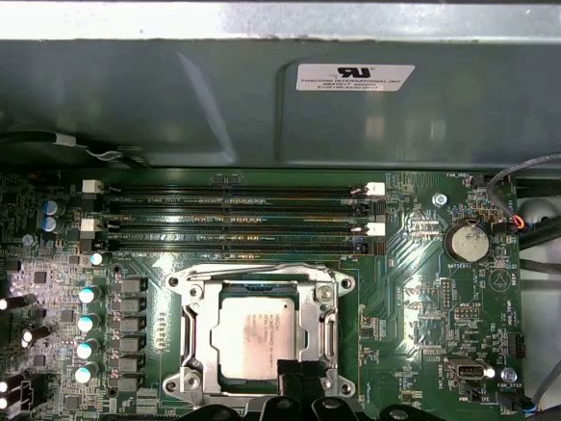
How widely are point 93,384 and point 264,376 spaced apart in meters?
0.093

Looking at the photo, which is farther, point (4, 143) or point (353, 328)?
point (353, 328)

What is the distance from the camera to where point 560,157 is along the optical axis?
176 millimetres

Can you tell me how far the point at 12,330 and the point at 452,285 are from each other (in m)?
0.243

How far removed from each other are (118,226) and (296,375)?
0.127 m

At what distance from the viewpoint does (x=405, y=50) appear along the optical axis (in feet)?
0.294

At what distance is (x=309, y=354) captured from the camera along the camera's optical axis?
197 mm

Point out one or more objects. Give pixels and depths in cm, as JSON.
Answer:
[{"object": "cpu cover", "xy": [320, 319], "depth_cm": 20.2}, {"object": "coin battery", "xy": [463, 241], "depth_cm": 20.6}]

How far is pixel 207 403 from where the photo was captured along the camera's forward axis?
0.644 ft

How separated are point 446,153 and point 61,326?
22.1 centimetres

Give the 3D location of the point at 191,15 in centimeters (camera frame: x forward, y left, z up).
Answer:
(6.4, 1.5, 3.3)

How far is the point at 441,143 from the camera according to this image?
168mm

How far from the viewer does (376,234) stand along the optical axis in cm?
19.4

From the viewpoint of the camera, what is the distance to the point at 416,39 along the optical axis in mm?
65

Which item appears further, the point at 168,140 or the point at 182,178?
the point at 182,178

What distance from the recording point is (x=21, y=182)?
21.1 centimetres

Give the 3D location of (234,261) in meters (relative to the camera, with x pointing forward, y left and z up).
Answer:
(0.208, 0.025, -0.028)

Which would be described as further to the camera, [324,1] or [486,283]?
[486,283]
